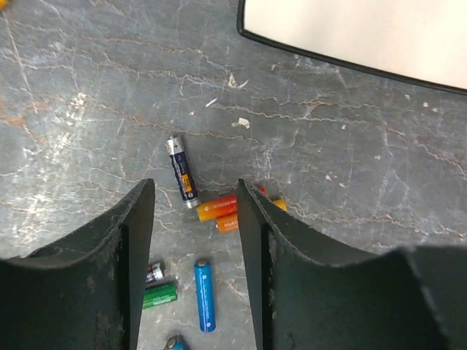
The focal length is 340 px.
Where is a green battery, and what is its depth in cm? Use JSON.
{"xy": [160, 294], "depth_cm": 19.9}
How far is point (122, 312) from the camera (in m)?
0.09
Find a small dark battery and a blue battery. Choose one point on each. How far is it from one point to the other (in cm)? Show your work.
Small dark battery: at (175, 147), depth ≈ 19.3 cm
Blue battery: at (203, 269), depth ≈ 20.0 cm
Offset across the image ≈ 7.5 cm
Depth offset = 20.0 - 19.3 = 0.7 cm
Total distance = √(offset across the image² + depth offset²) = √(7.5² + 0.7²) = 7.5 cm
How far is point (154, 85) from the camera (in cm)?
19.7
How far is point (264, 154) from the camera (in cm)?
20.5
